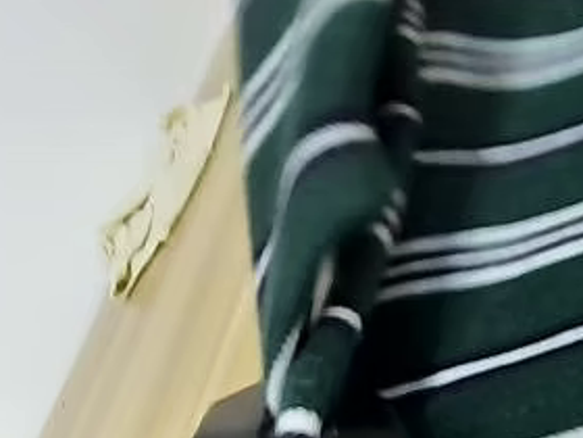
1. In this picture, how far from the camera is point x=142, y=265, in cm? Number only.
60.7
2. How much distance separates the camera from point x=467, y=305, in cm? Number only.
9.3
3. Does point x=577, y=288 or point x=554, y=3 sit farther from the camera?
point x=554, y=3
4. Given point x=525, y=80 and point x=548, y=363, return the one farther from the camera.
point x=525, y=80
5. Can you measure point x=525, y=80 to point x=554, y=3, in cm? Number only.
1.9
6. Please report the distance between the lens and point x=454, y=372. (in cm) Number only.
8.7
